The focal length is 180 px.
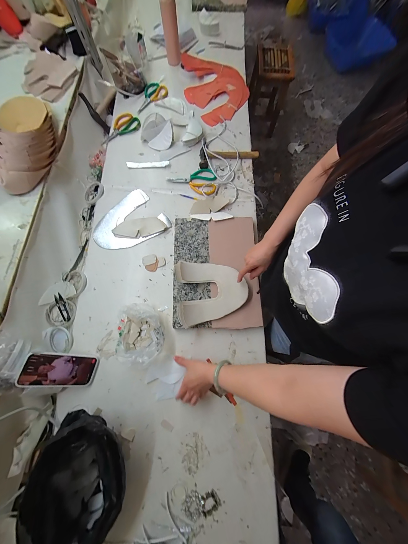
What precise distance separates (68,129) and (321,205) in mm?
922

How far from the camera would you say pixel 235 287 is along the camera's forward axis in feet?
1.86

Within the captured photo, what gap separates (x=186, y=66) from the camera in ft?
2.90

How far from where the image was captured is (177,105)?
0.85 m

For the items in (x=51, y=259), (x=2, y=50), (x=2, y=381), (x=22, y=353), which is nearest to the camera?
(x=2, y=381)

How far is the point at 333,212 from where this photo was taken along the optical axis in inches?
8.84

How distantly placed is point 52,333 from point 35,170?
51.6 centimetres

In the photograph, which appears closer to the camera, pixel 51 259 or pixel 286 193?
pixel 51 259

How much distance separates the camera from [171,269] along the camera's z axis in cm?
64.0

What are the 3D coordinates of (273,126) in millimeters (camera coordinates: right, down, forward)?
(598, -1262, 1597)

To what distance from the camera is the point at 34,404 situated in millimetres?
496

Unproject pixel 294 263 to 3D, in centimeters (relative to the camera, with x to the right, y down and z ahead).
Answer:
(13.6, -1.3, 27.6)

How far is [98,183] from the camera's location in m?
0.73

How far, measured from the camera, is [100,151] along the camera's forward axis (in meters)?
0.79

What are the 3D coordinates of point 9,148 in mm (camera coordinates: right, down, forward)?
(-586, -372, 557)

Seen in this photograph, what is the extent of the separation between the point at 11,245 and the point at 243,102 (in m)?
1.08

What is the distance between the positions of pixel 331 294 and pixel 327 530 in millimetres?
992

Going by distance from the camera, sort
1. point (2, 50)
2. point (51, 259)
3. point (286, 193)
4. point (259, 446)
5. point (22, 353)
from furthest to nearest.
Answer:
point (286, 193) → point (2, 50) → point (51, 259) → point (259, 446) → point (22, 353)

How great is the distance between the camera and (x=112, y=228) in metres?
0.68

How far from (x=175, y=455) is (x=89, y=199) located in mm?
925

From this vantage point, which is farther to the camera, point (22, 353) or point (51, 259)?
point (51, 259)

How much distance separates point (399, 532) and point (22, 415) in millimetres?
1911
